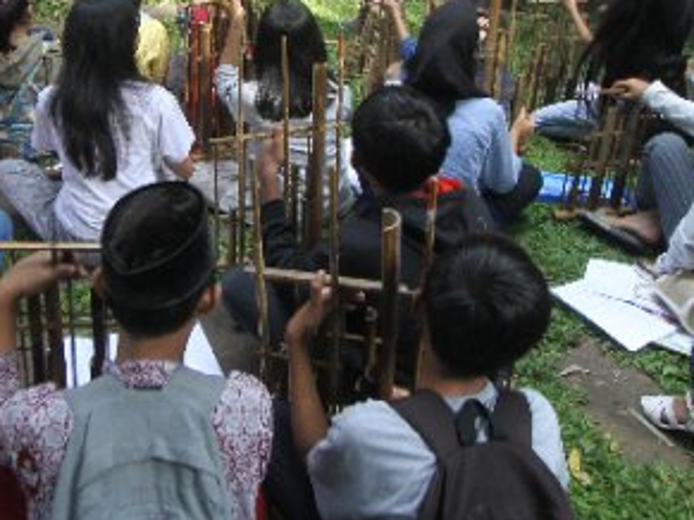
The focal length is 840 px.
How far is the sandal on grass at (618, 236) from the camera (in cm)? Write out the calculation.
Edge pixels: (580, 213), (657, 251)
Physical size ≈ 38.0 cm
Size in pixels = √((657 - 580)² + (251 - 213)²) = 86 px
Distance from the camera = focal length · physical size / size in pixels = 840 · 38.0 / 86 = 371.2 cm
